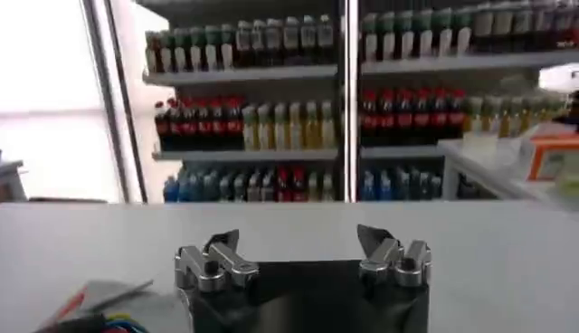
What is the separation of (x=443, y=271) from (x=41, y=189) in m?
2.997

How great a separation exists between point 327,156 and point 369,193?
24.8 centimetres

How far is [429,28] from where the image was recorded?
3.962 feet

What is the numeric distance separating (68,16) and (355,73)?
205.2 cm

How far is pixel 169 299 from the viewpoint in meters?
0.351

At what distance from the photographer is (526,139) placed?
0.702 metres

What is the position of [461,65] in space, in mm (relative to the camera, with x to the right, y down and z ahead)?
(678, -428, 1193)

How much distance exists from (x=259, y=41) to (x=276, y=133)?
0.405m

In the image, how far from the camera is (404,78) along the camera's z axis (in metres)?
1.500

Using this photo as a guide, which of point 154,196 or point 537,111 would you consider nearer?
point 537,111

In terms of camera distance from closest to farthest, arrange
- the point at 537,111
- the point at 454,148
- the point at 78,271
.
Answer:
1. the point at 78,271
2. the point at 454,148
3. the point at 537,111

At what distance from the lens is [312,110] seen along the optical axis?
132.0 centimetres

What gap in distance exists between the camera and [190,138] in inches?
56.37

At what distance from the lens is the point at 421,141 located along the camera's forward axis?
129.0 centimetres

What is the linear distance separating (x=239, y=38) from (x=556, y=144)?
1166 mm

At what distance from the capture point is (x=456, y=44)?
1210mm

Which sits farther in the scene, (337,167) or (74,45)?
(74,45)

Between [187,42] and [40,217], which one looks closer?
[40,217]

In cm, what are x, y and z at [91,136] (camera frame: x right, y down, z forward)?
(-149.0, -26.7, 219.8)

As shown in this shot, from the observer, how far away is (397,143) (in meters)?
1.297

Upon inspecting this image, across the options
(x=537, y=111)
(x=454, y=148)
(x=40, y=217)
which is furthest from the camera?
(x=537, y=111)

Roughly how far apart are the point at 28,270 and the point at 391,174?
4.302ft

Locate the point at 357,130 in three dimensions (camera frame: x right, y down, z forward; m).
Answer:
(0.261, -0.168, 1.212)
